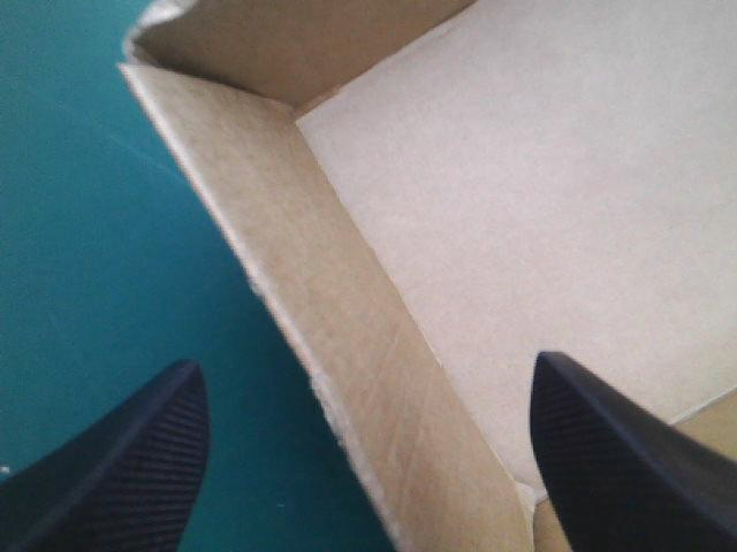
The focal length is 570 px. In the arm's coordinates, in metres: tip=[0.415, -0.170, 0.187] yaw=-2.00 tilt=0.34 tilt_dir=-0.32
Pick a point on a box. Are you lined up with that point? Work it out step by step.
Box: pixel (454, 189)
Spot straight below the gripper: (377, 319)
Offset right in the picture ≈ 0.032 m
Offset up in the picture ≈ 0.051 m
Picture right, in the arm's axes = (cos(yaw), sin(yaw)) = (cos(-2.00), sin(-2.00)) = (-0.416, -0.909)
Picture up, in the arm's axes = (-sin(yaw), cos(yaw)) = (0.909, -0.416)
Move = offset right · picture right + offset up · picture up = 0.032 · (-0.416, -0.909) + 0.051 · (0.909, -0.416) = (0.033, -0.050) m
New position = tip + move = (0.415, -0.170) + (0.033, -0.050) = (0.448, -0.220) m
Length of the move = √(0.033² + (-0.050)²) = 0.060 m
Lined up (within 0.02 m)? 0.060 ≥ 0.02, so no
